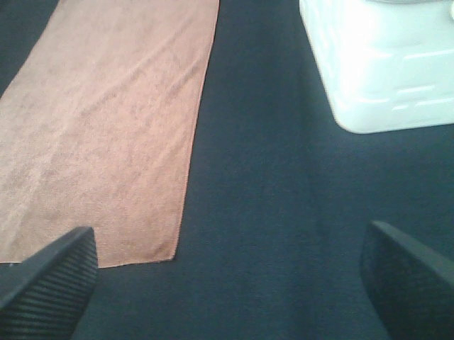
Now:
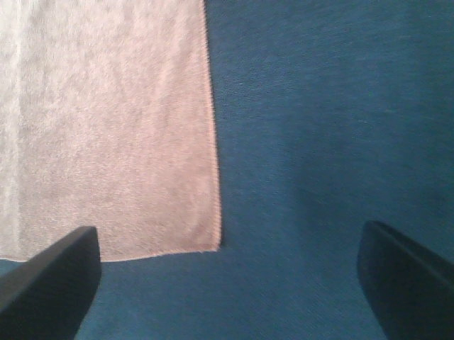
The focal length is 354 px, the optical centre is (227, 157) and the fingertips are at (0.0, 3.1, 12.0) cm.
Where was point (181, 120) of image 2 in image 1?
[165, 181]
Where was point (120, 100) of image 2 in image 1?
[127, 165]
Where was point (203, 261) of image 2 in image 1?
[157, 271]
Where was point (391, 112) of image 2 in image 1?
[287, 191]
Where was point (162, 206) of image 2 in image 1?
[136, 232]
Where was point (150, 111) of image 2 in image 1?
[146, 174]
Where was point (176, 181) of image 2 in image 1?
[152, 216]
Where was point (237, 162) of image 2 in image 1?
[196, 209]
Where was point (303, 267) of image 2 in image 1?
[226, 275]
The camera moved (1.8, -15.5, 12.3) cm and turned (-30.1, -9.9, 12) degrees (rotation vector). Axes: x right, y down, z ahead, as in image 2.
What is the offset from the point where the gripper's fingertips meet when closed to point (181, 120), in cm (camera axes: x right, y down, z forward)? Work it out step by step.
Same point in image 1: (165, 181)
Lens distortion: small
Without the rotation = (165, 181) rotated by (30.1, 9.9, -12) degrees = (210, -8)
Shift in y = -8 - 120 = -128 px
Pixels from centre = -8 - 157 = -165 px
Depth = (focal length * move down - pixels from centre * move ahead) / shift = (354 * (-15.5) - (-165) * 12.3) / (-128) = (-5487 - (-2029.5)) / (-128) = -3457.5 / (-128) = 27.0 cm
Right of the camera = (x - centre x) * depth / focal length = (181 - 227) * 27.0 / 354 = -3.5 cm
Down from the camera = (y - centre y) * depth / focal length = (120 - 157) * 27.0 / 354 = -2.8 cm
From the fingertips = (right, down, depth) - fingertips = (-3.5, -2.8, 27.0) - (0.0, 3.1, 12.0) = (-3.5, -5.9, 15.0) cm
Between the fingers? no
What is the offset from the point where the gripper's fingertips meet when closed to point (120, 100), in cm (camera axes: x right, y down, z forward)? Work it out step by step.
Same point in image 1: (127, 165)
Lens distortion: small
Without the rotation = (127, 165) rotated by (30.1, 9.9, -12) degrees = (167, -16)
Shift in y = -16 - 100 = -116 px
Pixels from centre = -16 - 157 = -173 px
Depth = (focal length * move down - pixels from centre * move ahead) / shift = (354 * (-15.5) - (-173) * 12.3) / (-116) = (-5487 - (-2127.9)) / (-116) = -3359.1 / (-116) = 29.0 cm
Right of the camera = (x - centre x) * depth / focal length = (120 - 227) * 29.0 / 354 = -8.8 cm
Down from the camera = (y - centre y) * depth / focal length = (100 - 157) * 29.0 / 354 = -4.7 cm
From the fingertips = (right, down, depth) - fingertips = (-8.8, -4.7, 29.0) - (0.0, 3.1, 12.0) = (-8.8, -7.8, 17.0) cm
Between the fingers? no
